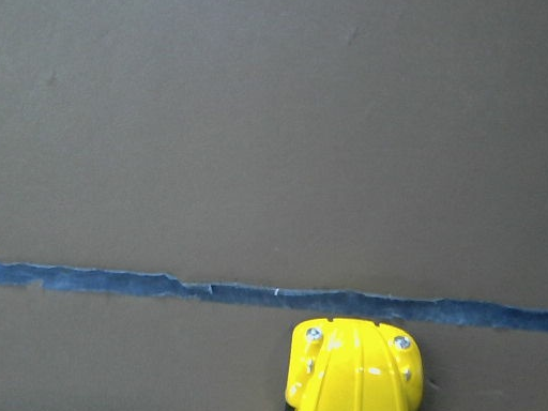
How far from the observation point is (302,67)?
0.673 feet

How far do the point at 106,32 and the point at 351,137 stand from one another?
0.365 ft

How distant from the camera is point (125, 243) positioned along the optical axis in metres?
0.200

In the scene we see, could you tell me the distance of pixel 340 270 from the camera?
0.200 meters

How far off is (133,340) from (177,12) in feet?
0.447

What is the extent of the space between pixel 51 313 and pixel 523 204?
0.194m

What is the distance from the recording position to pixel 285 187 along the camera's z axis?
20.2 centimetres

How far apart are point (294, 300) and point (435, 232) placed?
0.204 ft

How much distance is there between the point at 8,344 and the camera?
198 mm

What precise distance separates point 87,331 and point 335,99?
137 millimetres

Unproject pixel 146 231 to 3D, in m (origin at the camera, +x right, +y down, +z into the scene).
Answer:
(-0.052, 0.011, 0.201)

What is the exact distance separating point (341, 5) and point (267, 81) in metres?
0.045

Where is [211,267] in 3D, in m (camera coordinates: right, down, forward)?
(-0.025, 0.025, 0.200)

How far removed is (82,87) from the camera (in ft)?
0.671

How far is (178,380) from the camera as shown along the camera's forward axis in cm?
19.7

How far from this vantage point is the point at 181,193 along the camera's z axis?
202mm

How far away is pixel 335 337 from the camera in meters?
0.177

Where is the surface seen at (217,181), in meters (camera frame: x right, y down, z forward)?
(-0.023, -0.010, 0.202)
